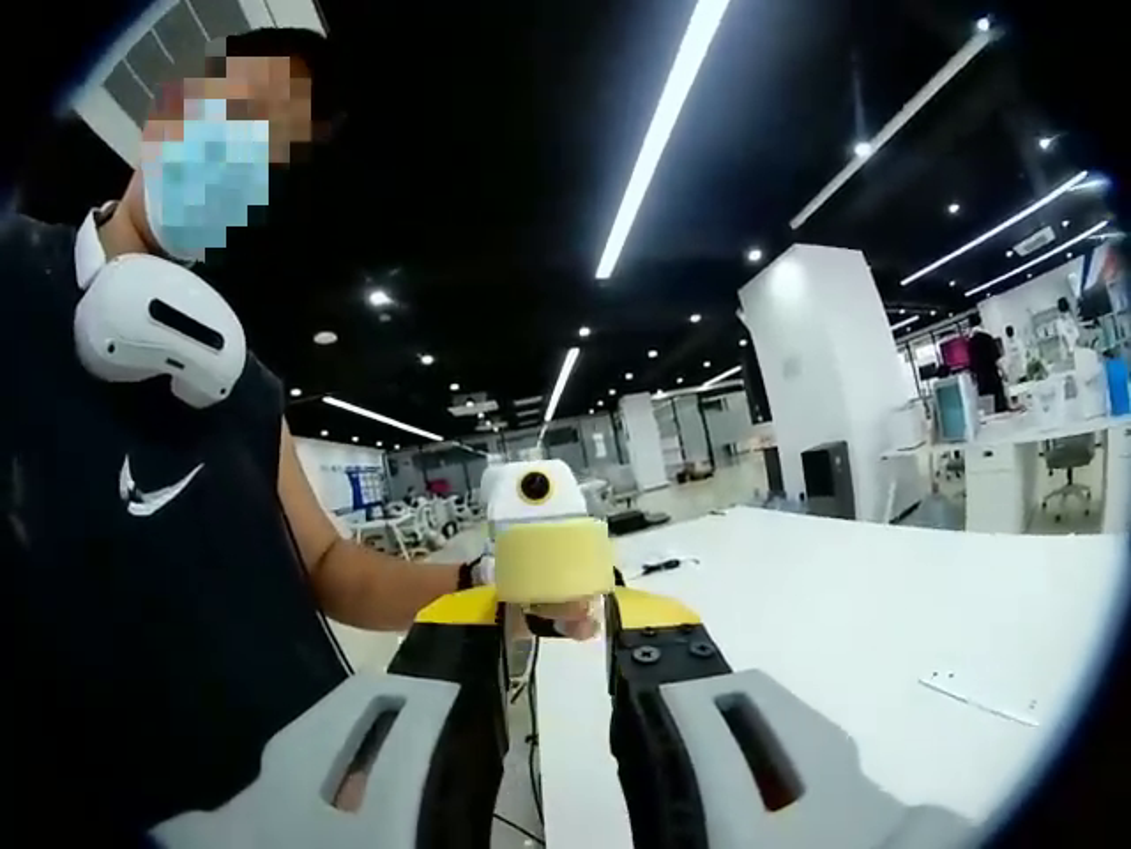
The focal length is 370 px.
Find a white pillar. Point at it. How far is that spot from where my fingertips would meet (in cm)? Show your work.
Where the fingertips would meet: pixel (591, 578), depth ~ 12.8 cm
White pillar: pixel (645, 450), depth ~ 534.1 cm
Forward = object depth - fingertip depth = 534.1 - 12.8 = 521.3 cm
Right of the fingertips ~ 123.9 cm
Down from the fingertips ~ 29.5 cm
Distance = sqrt(forward**2 + right**2 + down**2) = sqrt(521.3**2 + 123.9**2 + 29.5**2) = 536.6 cm
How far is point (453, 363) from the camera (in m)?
4.29
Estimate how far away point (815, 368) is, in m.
2.53
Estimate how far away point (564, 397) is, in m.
5.41
